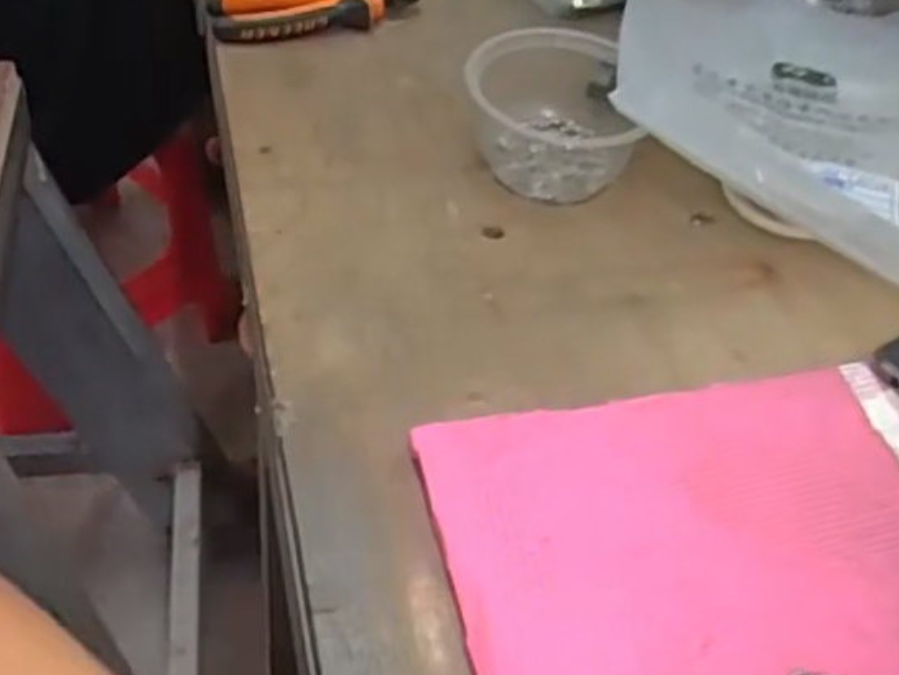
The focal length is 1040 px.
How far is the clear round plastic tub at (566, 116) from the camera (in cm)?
63.1
